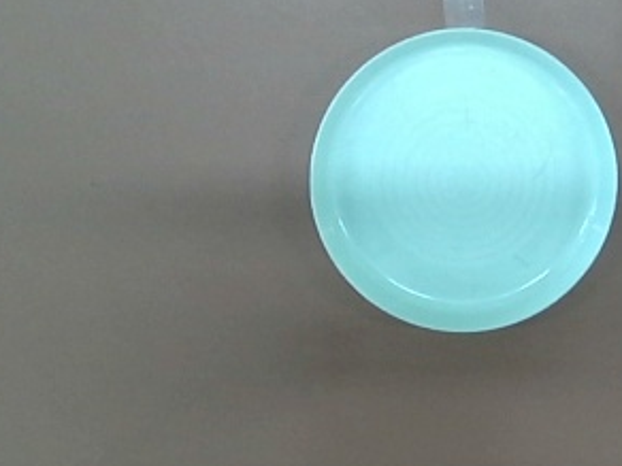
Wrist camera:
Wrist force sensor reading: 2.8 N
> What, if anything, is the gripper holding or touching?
Nothing that can be clearly seen.
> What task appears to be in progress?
Unclear from this image alone.
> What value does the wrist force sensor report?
The wrist force sensor reports 2.8 N.
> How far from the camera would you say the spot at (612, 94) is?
47.7cm
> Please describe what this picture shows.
The picture shows a round, pale turquoise plate resting on a plain brownish-grey surface, with a small translucent strip visible at the top edge of the image.
